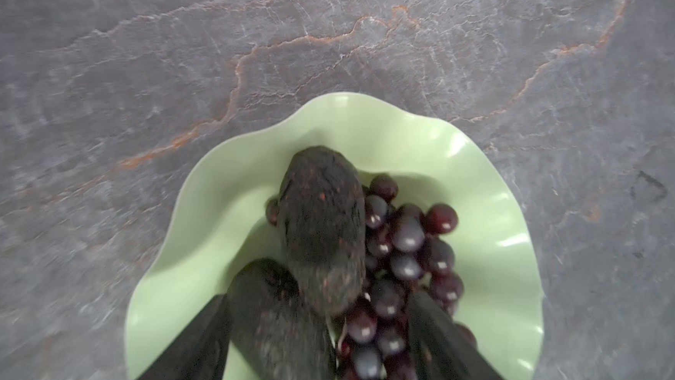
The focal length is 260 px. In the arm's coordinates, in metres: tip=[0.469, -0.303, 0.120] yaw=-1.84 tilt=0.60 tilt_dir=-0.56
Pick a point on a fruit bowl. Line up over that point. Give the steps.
Fruit bowl: pixel (221, 234)
Going straight down, the gripper lands at: (297, 280)
Error right in the image ≈ -0.040 m
Error up in the image ≈ 0.019 m
Image right, in the arm's axes = (cos(yaw), sin(yaw)) = (cos(-1.84), sin(-1.84)) = (-0.266, -0.964)
Image up, in the arm's axes = (-sin(yaw), cos(yaw)) = (0.964, -0.266)
Move = error right * image right + error up * image up = -0.040 * (-0.266, -0.964) + 0.019 * (0.964, -0.266) = (0.029, 0.034) m
New position = tip + move = (0.469, -0.303) + (0.029, 0.034) = (0.498, -0.269) m
Length of the move = sqrt(0.029^2 + 0.034^2) = 0.045 m
Lined up before moving (within 0.02 m)? 0.045 >= 0.02, so no
